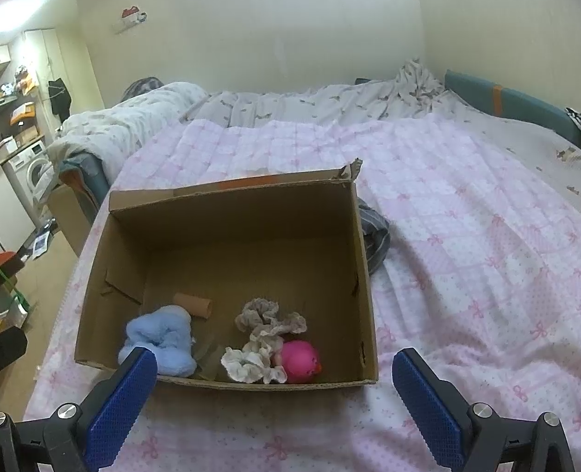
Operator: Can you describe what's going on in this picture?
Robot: An open cardboard box sits on a bed covered with a pale pink patterned cover, with a few small items inside, including a blue fuzzy one and a bright pink one. Two dark gripper fingers with blue inner faces reach in from the bottom of the view. Behind the bed are rumpled white bedding and a plain pale wall, with a cluttered area off to the left.
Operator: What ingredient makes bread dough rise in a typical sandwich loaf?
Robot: Yeast
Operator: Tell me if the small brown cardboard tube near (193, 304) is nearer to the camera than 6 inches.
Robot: nope
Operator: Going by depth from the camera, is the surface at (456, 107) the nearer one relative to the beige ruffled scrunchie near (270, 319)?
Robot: nope
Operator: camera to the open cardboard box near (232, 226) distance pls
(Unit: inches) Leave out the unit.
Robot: 13.0
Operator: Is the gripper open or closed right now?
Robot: Wide open
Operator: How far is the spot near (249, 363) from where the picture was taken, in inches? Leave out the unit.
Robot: 9.3
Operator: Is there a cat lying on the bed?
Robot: No, there is no cat on the bed.
